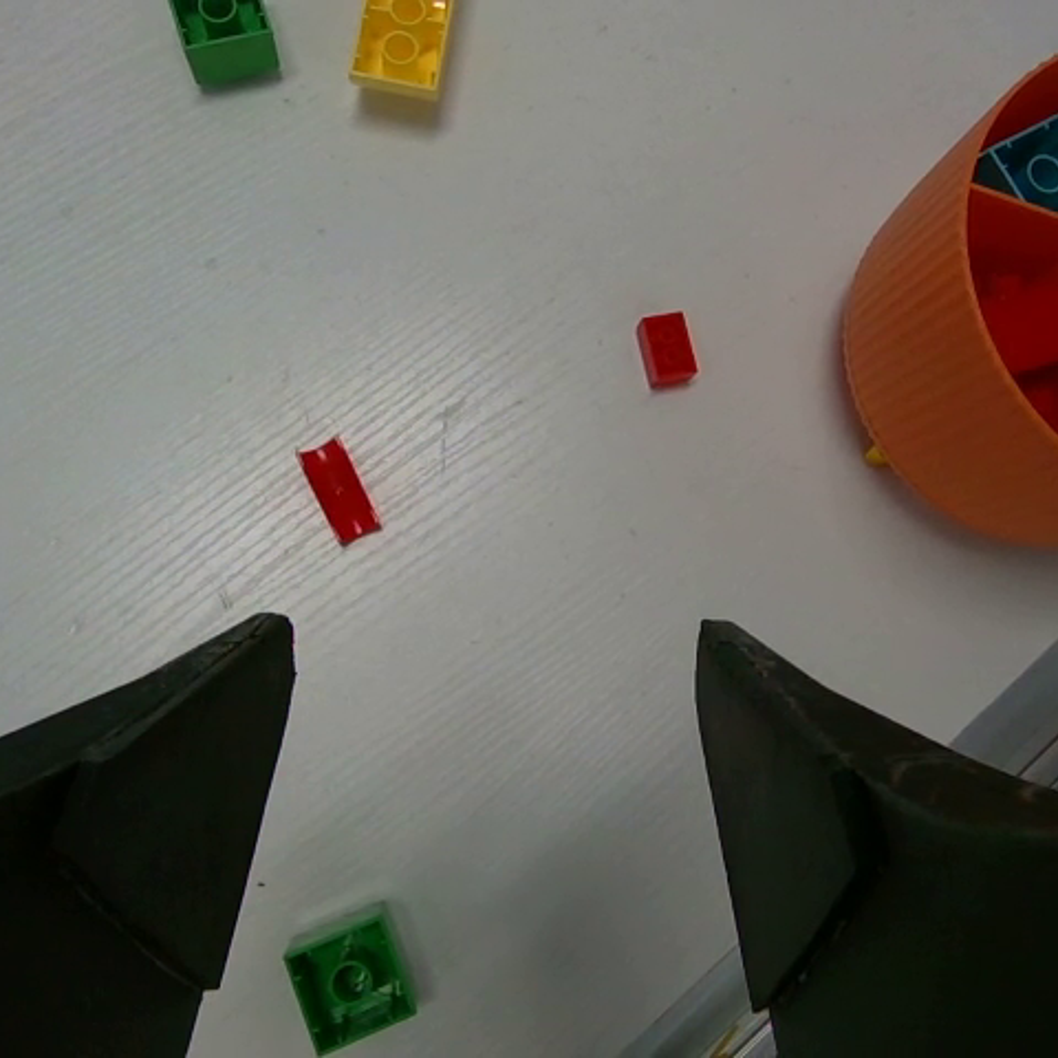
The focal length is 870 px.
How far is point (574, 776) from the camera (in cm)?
29.8
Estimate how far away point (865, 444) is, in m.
0.329
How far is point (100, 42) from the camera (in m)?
0.317
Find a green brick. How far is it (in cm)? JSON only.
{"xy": [349, 975], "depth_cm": 26.4}
